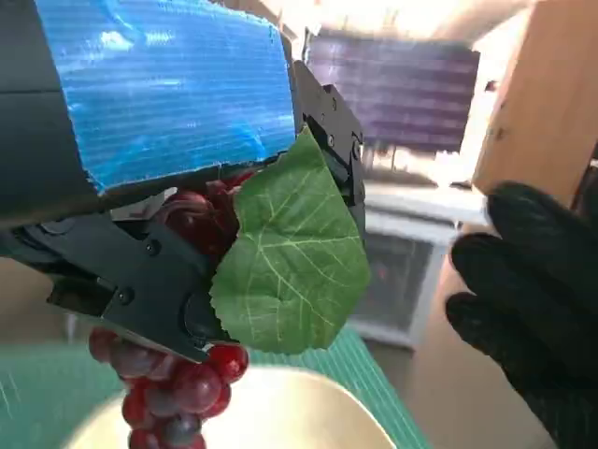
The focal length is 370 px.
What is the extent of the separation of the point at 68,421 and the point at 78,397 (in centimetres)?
2.7

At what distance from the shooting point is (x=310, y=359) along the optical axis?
0.436 meters

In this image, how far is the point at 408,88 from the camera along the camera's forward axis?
1.329m

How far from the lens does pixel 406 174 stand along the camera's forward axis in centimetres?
147.3

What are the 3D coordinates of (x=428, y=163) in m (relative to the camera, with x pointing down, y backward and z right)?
(-0.253, -1.451, 0.519)

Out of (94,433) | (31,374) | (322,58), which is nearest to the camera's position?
(94,433)

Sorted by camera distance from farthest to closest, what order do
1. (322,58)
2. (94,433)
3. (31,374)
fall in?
1. (322,58)
2. (31,374)
3. (94,433)

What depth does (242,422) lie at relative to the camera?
1.034 ft

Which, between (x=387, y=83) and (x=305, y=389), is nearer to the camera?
(x=305, y=389)

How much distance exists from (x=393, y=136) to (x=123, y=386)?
127.9 centimetres

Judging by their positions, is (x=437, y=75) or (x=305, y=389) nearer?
(x=305, y=389)

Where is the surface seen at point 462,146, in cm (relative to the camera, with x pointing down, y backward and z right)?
(-31.1, -141.1, 63.9)

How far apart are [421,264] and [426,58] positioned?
2.503 feet

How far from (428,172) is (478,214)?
0.329 meters

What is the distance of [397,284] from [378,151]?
1.772ft

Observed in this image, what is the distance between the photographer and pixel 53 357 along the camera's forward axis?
1.246 ft

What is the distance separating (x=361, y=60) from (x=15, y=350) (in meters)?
1.267

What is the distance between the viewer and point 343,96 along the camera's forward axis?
52.51 inches

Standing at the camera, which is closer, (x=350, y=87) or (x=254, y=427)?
(x=254, y=427)

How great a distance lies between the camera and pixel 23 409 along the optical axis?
0.320 m

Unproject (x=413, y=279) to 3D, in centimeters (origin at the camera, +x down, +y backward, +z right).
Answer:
(21.0, -147.4, 46.6)

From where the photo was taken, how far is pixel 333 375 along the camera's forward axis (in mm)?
416

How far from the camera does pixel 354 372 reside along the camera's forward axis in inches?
16.70
